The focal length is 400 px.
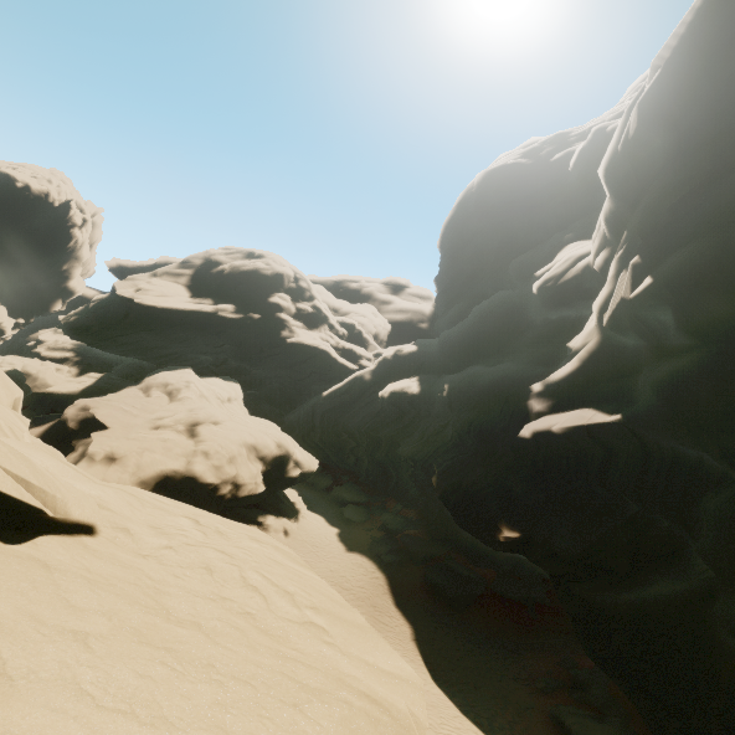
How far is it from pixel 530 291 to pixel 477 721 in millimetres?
36027

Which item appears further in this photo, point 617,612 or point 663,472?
point 663,472

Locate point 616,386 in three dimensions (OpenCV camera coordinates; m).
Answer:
(12.69, 0.99, 20.52)

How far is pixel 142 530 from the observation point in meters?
6.76

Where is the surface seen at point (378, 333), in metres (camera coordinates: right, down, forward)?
(1.89, -6.23, 72.78)

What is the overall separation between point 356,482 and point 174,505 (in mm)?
38171

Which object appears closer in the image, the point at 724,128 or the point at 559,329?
the point at 724,128

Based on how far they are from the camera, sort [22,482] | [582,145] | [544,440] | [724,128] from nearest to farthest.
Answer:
[22,482] < [724,128] < [544,440] < [582,145]

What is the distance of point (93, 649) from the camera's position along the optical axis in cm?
361

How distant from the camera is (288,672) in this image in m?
4.48

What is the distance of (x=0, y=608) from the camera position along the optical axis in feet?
11.7

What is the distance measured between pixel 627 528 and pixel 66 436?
110 ft

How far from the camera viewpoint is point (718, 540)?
13.4 meters

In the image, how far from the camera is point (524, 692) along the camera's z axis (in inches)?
751

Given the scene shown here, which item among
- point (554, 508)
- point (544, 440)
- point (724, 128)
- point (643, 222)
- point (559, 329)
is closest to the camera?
point (724, 128)

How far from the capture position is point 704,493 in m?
15.1

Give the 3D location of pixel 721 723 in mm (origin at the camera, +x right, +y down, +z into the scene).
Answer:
(10845, 10893, 12306)

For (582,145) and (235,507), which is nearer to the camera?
(235,507)

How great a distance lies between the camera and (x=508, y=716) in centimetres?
1716

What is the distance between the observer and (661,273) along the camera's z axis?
50.3 ft

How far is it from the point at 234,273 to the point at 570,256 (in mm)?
35995

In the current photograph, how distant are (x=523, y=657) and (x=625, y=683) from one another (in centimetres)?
743

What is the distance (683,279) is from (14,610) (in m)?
19.2
